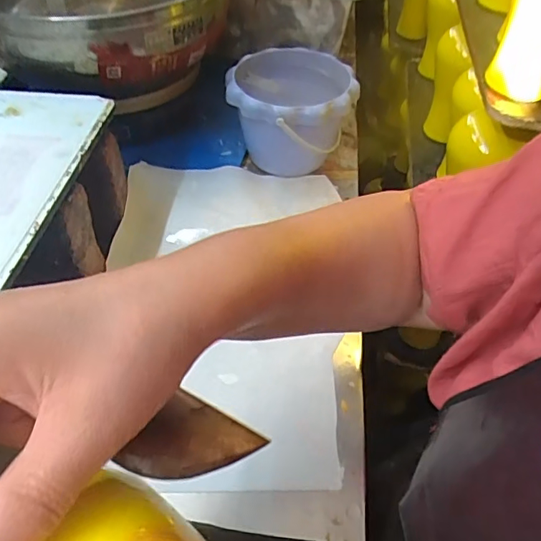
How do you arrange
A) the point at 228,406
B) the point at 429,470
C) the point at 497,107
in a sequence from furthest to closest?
the point at 497,107 > the point at 228,406 > the point at 429,470

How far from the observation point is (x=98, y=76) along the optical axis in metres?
0.539

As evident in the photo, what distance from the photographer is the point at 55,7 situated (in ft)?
2.841

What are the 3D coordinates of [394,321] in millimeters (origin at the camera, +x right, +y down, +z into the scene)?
(84, 34, 338)

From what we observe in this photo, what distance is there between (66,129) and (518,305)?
416 mm

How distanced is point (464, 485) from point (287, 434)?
0.186 meters

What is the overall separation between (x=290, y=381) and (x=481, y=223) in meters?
0.231

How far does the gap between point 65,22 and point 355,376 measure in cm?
43.8

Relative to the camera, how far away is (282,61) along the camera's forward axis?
654mm

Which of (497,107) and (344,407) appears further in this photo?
(497,107)

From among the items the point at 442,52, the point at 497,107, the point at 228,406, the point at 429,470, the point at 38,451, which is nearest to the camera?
the point at 38,451

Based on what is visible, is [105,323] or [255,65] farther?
[255,65]

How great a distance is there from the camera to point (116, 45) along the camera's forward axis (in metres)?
0.506

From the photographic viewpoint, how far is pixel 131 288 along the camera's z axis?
185mm

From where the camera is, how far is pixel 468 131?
588 millimetres

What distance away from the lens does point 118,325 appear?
17.4 centimetres

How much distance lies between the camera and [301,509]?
383 mm

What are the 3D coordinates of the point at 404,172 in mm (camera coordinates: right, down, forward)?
(345, -254, 1289)

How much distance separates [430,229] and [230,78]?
37.4 centimetres

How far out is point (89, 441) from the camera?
16.3 cm

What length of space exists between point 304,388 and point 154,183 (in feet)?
1.073

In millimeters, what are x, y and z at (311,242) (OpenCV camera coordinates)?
(22, -15, 266)

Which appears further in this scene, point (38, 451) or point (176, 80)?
point (176, 80)
